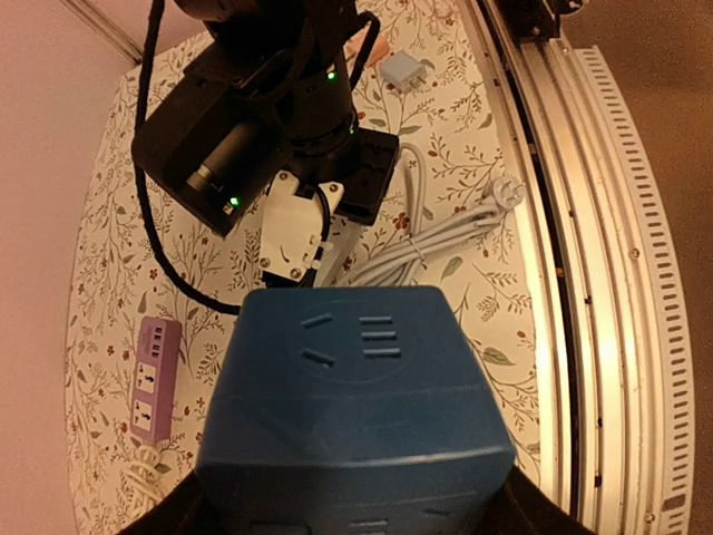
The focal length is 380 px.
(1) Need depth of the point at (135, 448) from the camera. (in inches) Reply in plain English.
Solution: In camera coordinates, the point at (135, 448) has a depth of 16.9 in.
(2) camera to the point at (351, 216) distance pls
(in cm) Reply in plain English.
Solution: The point at (351, 216) lies at roughly 27.6 cm from the camera.
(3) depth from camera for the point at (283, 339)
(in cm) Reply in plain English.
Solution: Along the camera's viewing axis, the point at (283, 339) is 8.6 cm out.
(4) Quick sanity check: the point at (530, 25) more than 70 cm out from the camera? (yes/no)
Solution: no
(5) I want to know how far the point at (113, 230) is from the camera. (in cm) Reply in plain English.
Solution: Relative to the camera, the point at (113, 230) sits at a depth of 54.3 cm.
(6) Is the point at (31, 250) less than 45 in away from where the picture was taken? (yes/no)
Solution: yes
